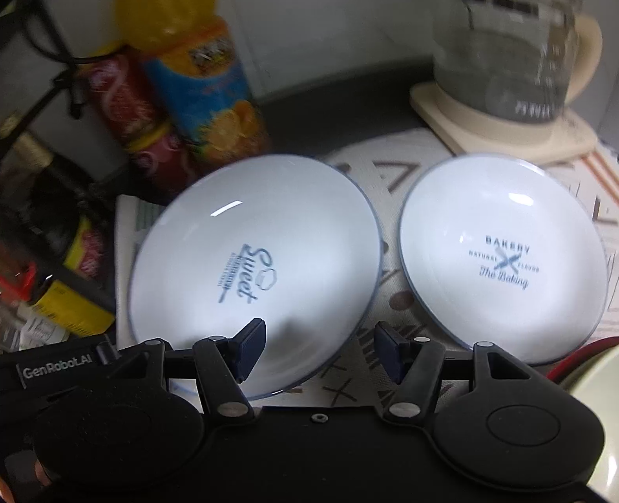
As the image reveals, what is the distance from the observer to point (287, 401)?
174 mm

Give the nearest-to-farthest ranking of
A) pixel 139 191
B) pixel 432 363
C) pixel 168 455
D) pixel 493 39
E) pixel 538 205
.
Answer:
1. pixel 168 455
2. pixel 432 363
3. pixel 493 39
4. pixel 538 205
5. pixel 139 191

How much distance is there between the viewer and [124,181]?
0.888 ft

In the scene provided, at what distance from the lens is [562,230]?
17.3cm

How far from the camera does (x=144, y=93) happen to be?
21.2 centimetres

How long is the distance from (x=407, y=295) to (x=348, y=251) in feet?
0.172

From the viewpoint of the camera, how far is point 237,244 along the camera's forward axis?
0.247 metres

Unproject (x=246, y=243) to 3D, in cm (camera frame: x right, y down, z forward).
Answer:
(-5.4, -0.7, 24.6)

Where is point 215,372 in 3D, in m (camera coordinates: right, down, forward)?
(-0.026, 0.033, 0.072)

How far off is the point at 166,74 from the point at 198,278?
6.84 inches

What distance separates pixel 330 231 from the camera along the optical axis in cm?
21.7

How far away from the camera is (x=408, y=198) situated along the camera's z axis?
0.654 feet

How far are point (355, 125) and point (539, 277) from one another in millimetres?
238

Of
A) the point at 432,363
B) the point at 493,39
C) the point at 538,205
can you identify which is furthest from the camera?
the point at 538,205

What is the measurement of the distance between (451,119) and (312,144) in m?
0.149

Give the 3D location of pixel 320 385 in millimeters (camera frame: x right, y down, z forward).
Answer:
(7, 87, 176)

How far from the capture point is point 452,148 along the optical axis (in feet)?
0.810

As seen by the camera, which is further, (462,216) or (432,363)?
(462,216)

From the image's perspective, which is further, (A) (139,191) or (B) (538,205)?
(A) (139,191)

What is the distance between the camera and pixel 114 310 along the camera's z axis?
0.188 meters

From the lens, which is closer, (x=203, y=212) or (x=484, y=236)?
(x=484, y=236)

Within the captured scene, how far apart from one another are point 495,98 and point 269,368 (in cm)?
27.8

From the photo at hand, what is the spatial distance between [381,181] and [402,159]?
0.036 meters
